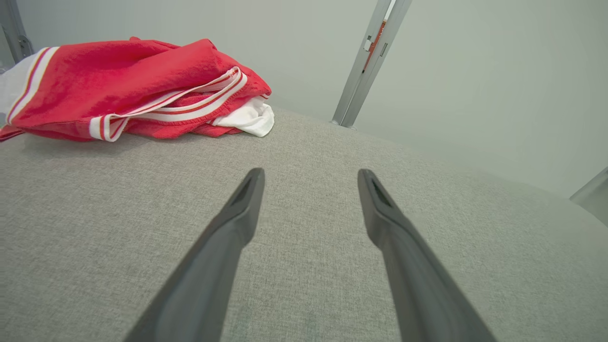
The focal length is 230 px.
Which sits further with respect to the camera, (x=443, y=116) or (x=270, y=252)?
(x=443, y=116)

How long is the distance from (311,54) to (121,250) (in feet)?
2.074

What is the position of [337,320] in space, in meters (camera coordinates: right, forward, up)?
(0.026, 0.173, -0.121)

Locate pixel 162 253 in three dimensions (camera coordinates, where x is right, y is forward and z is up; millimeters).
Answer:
(-110, 176, -71)

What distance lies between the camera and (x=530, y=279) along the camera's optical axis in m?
0.256

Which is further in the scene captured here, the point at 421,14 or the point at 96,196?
the point at 421,14

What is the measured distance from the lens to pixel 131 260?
0.546 ft

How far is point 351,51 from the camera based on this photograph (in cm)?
64.2

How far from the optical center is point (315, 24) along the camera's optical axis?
2.003ft

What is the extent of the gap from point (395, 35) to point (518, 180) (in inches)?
29.22

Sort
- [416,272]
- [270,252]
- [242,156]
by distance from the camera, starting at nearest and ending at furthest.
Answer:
[416,272]
[270,252]
[242,156]

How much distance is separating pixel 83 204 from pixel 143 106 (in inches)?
4.64

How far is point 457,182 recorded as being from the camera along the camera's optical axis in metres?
0.389

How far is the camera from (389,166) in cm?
36.1

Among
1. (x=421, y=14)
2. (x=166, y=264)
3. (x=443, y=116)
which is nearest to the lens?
(x=166, y=264)

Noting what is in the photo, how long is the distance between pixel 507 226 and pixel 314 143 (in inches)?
11.99

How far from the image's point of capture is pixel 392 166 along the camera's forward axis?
0.363 metres

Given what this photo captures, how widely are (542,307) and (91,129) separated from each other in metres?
0.494

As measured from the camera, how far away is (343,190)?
28.3cm

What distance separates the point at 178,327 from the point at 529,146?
1.083m

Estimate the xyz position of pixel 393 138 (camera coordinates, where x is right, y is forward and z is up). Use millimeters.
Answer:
(305, 791, 82)

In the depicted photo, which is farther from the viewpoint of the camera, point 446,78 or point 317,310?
point 446,78

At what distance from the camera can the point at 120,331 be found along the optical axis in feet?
0.445
